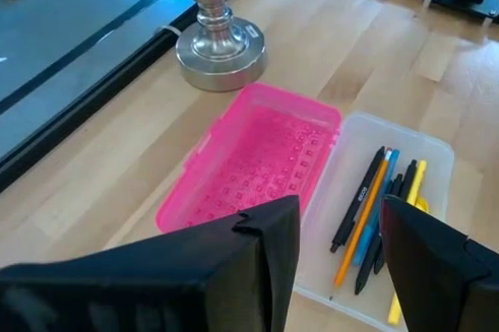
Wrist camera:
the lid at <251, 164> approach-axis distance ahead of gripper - 27 cm
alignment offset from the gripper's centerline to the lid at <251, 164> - 7 cm left, 9 cm down
